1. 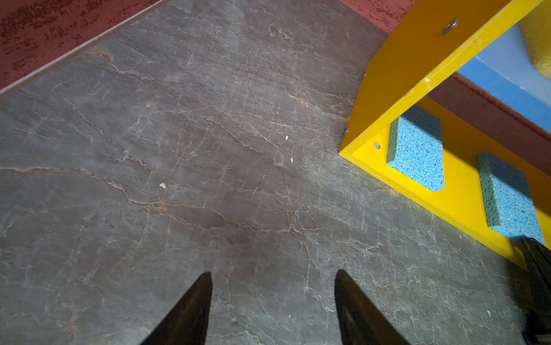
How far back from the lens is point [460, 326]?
212 millimeters

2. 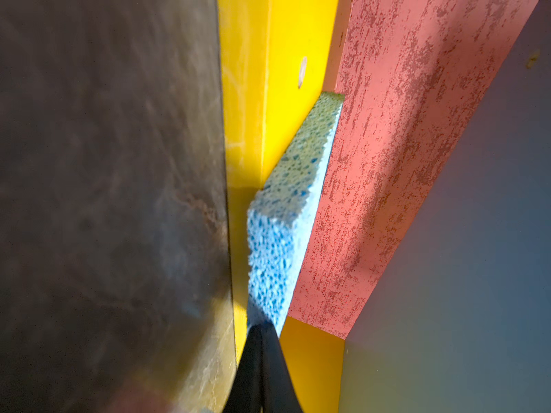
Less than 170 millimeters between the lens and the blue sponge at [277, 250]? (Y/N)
Y

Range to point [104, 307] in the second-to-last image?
141 millimeters

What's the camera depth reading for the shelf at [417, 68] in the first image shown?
164 millimeters

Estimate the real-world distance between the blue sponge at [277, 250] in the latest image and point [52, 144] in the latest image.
55 millimeters

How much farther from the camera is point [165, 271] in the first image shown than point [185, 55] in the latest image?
116 millimeters

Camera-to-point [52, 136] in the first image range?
173 millimeters

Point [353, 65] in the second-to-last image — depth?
340 millimeters

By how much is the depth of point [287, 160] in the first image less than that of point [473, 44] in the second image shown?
83 millimeters

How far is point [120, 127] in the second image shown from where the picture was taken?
34 millimeters

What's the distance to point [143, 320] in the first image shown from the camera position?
144 millimeters

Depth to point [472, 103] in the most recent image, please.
346 millimeters

